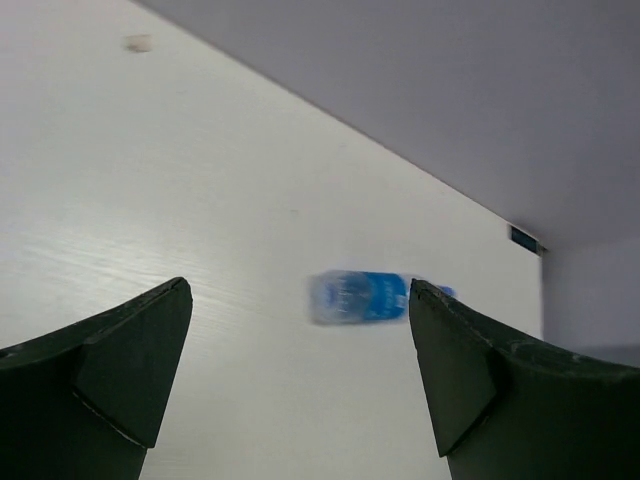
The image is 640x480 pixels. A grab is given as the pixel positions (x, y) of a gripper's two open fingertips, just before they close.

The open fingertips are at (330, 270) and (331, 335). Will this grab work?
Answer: No

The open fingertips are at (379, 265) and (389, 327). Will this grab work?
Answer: Yes

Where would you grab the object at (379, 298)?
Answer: [[363, 265], [365, 328]]

